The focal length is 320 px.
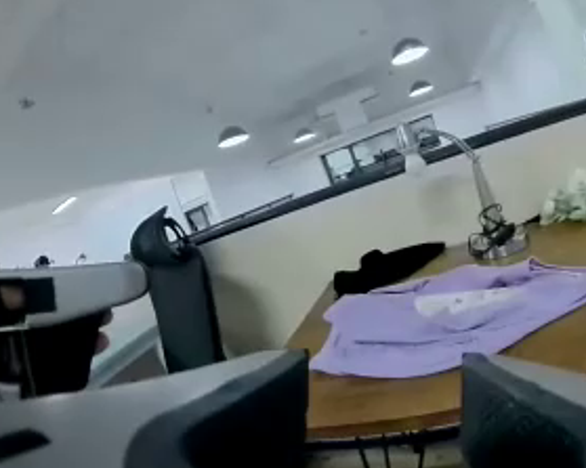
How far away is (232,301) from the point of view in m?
1.25

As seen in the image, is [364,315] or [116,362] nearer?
[364,315]

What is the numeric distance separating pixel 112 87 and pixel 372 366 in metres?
4.84

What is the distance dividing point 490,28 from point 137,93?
16.542ft

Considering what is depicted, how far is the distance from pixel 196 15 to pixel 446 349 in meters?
4.13

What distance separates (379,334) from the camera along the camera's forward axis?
1.816 feet

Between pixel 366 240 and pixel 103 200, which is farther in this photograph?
pixel 103 200

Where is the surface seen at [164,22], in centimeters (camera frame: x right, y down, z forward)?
(-158.4, -231.9, 321.2)

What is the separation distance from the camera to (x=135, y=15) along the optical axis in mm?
2956

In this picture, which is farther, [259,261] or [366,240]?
[259,261]

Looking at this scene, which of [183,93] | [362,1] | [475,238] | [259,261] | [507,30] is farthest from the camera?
[183,93]

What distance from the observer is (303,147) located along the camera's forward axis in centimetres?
633.6

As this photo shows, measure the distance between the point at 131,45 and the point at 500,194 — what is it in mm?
4234

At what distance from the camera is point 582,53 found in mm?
2026

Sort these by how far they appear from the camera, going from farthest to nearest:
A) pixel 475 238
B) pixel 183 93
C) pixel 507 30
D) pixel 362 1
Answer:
pixel 183 93, pixel 362 1, pixel 507 30, pixel 475 238

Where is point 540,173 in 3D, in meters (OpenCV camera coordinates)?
(0.667, -0.160, 0.676)

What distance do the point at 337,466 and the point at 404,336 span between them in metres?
0.96

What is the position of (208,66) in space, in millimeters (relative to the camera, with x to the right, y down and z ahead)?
(-1298, -2345, 4295)

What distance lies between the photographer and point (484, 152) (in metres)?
0.74

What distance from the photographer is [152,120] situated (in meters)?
4.73

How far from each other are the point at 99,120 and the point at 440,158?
15.562 feet

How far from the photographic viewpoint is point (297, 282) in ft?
3.61

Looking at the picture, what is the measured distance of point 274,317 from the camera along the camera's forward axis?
1.19 m
